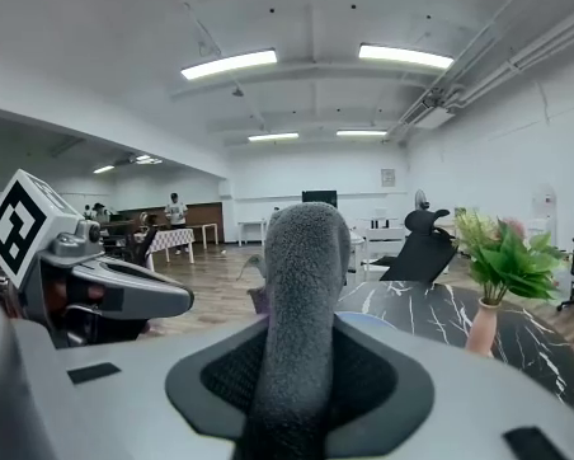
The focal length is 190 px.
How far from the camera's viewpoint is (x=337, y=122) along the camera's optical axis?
4261 mm

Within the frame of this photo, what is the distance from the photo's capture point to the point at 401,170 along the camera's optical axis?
484.9cm

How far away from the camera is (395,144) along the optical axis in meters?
4.784

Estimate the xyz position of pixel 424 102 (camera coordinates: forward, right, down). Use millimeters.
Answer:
(2557, 2470, -2337)

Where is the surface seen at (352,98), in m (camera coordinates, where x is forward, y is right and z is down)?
(3.415, 1.342, -2.800)

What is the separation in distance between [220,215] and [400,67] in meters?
5.803

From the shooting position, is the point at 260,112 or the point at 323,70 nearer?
the point at 323,70

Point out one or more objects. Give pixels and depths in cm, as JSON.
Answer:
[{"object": "cloth", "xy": [296, 320], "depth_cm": 8.4}]

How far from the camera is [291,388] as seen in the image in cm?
7.5

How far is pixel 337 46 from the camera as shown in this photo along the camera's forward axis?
2.200 m

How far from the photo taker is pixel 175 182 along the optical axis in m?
5.473

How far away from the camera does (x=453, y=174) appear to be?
115.08 inches

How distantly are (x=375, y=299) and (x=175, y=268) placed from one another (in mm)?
3963

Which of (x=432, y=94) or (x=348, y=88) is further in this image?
(x=348, y=88)

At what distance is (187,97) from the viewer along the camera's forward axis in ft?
9.935

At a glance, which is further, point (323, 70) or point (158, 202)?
point (158, 202)

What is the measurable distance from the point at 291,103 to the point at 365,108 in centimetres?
171.4

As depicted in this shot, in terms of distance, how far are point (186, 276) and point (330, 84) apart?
4.390 meters
